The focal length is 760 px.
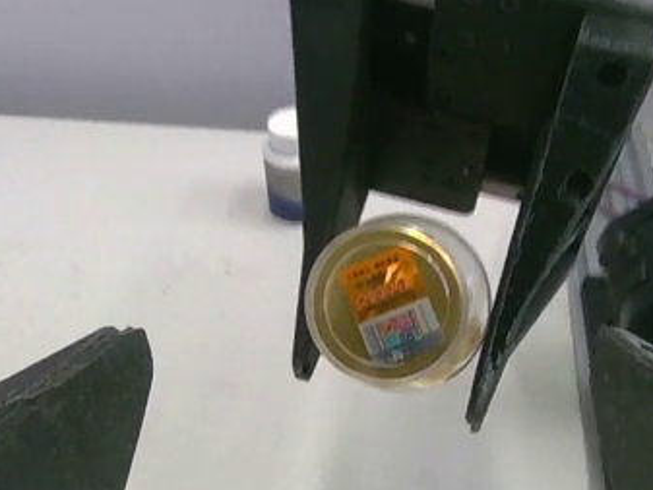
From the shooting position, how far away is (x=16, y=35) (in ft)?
2.420

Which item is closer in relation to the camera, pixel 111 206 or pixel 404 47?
pixel 404 47

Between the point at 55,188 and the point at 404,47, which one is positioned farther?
the point at 55,188

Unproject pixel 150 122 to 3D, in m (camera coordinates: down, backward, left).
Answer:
(-0.124, -0.782, 0.178)

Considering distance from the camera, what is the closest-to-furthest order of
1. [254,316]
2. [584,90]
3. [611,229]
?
[584,90], [611,229], [254,316]

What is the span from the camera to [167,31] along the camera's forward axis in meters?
0.712

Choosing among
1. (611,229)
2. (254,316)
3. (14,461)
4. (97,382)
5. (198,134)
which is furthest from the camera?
(198,134)

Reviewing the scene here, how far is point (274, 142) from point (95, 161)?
0.202m

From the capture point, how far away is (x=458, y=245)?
200mm

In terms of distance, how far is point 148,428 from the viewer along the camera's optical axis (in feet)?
1.610

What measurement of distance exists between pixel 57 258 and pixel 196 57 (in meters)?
0.242

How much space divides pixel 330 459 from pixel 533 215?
0.298 metres

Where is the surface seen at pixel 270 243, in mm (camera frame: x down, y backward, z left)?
(-1, -611, 44)

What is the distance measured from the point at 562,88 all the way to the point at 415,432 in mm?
328

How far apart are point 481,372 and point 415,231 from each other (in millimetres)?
62

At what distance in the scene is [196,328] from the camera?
55.0 cm

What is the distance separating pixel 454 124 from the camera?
24.3 centimetres

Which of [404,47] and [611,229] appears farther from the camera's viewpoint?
[611,229]

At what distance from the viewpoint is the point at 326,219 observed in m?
0.230

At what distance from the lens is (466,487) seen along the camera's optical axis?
454mm

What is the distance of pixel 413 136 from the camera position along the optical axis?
253 millimetres

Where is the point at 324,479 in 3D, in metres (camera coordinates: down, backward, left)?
(0.143, -0.462, 0.001)

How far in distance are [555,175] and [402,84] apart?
0.194ft
